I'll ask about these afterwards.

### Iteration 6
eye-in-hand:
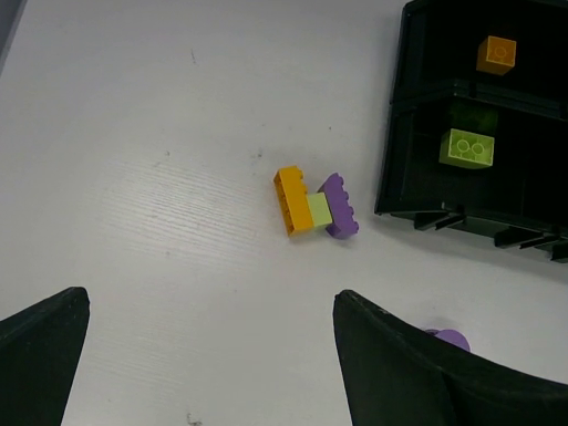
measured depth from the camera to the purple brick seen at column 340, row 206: 418 mm
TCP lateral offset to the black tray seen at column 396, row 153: right by 175 mm

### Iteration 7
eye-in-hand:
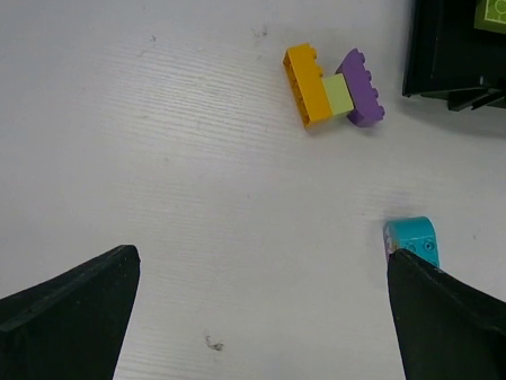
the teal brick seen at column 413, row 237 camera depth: 357 mm
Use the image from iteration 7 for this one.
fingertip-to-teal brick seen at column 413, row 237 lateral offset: right by 115 mm
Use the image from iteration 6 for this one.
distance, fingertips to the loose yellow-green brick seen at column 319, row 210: 288 mm
